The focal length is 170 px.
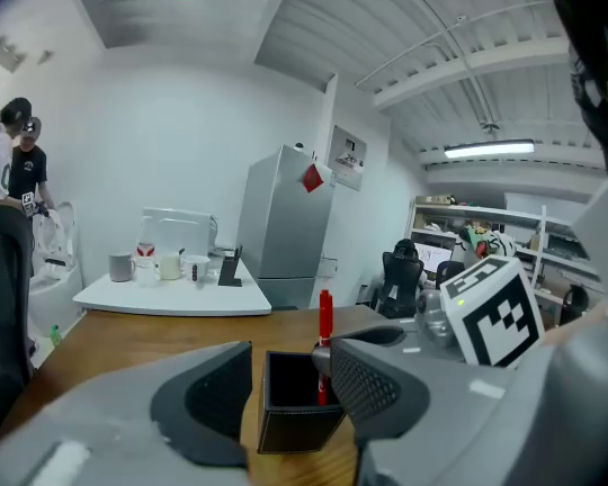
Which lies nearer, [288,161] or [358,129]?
[288,161]

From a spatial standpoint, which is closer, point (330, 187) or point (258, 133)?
point (330, 187)

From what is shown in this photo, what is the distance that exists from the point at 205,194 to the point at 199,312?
1.211 meters

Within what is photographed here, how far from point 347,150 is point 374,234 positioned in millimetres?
997

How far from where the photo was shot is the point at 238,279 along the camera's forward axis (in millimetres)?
652

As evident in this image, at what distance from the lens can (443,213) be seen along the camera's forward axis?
2.294m

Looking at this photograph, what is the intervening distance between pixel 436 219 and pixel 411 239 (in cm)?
58.5

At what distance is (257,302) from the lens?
1.665 feet

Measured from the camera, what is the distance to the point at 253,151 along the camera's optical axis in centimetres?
140.2

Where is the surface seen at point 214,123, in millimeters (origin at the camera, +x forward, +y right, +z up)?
(1203, -750, 1064)

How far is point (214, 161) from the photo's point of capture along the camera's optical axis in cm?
126.4

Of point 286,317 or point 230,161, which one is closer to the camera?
point 286,317

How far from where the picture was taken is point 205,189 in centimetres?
126.8

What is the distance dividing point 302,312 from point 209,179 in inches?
52.02

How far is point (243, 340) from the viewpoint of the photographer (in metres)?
0.348

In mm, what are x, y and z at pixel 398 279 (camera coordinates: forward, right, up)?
(1764, 1051, -394)

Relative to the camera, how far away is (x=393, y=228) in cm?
243.3

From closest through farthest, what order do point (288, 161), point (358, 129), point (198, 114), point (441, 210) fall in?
point (288, 161) < point (198, 114) < point (358, 129) < point (441, 210)

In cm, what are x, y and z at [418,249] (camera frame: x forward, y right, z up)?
(217.3, 159.7, -6.9)

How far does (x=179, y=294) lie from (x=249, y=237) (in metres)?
0.723

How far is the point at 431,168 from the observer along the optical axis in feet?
8.962

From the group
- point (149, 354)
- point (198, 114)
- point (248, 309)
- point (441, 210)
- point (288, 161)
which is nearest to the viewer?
point (149, 354)

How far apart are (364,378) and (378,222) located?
83.73 inches
